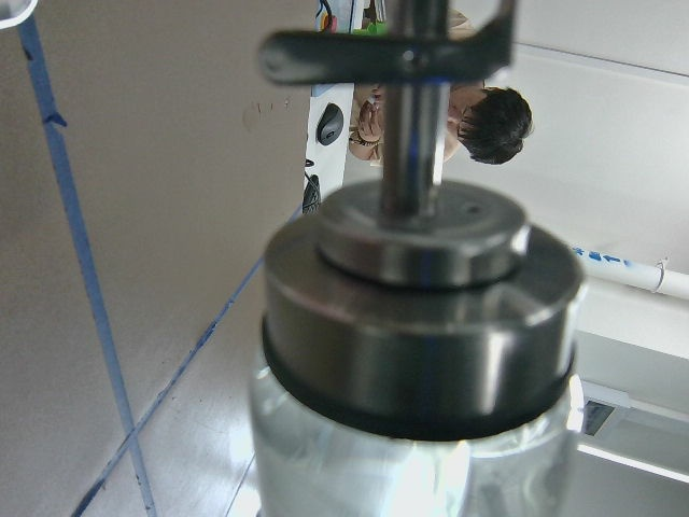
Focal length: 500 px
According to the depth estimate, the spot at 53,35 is 227 mm from the camera.
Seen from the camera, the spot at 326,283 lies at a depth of 222 mm.
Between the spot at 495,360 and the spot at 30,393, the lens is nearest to the spot at 495,360.
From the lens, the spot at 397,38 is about 179 mm away.
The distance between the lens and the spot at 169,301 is 401 mm.
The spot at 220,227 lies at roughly 461 mm from the camera.
